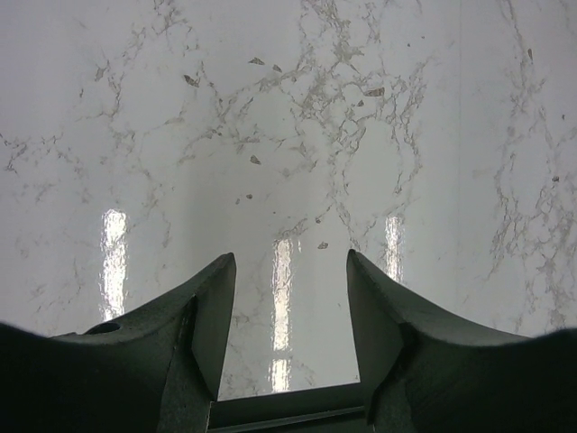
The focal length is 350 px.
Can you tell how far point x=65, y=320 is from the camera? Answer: 27.4cm
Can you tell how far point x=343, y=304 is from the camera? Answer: 35.2cm
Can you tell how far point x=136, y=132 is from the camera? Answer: 29.1cm
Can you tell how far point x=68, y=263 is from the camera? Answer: 27.5cm
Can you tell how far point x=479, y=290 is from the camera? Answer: 41.0cm
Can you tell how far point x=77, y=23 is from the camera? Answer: 27.8cm
